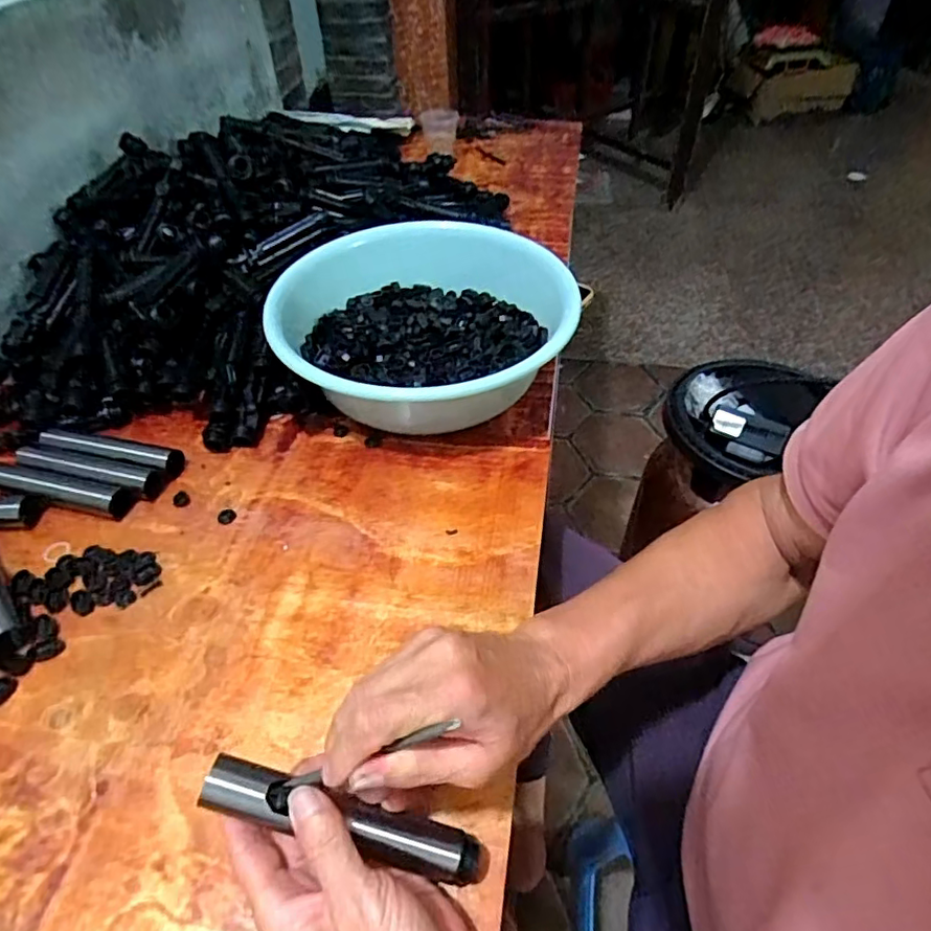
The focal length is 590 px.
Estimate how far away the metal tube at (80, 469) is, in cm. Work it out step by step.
Edges: (20, 449), (163, 489)
True size ≈ 13.4 cm
Size in pixels = √((163 − 20)² + (489 − 449)²) = 148 px
Depth = focal length × true size / size in pixels = 590 × 13.4 / 148 = 53.4 cm
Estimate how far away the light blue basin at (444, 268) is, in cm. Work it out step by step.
Edges: (261, 318), (581, 316)
True size ≈ 33.1 cm
Size in pixels = √((581 − 261)² + (318 − 316)²) = 320 px
Depth = focal length × true size / size in pixels = 590 × 33.1 / 320 = 61.0 cm
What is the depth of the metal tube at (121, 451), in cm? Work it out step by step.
Edges: (41, 432), (184, 465)
True size ≈ 13.8 cm
Size in pixels = √((184 − 41)² + (465 − 432)²) = 147 px
Depth = focal length × true size / size in pixels = 590 × 13.8 / 147 = 55.4 cm
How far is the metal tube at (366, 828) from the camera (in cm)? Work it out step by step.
Edges: (205, 774), (482, 865)
True size ≈ 15.7 cm
Size in pixels = √((482 − 205)² + (865 − 774)²) = 292 px
Depth = focal length × true size / size in pixels = 590 × 15.7 / 292 = 31.7 cm
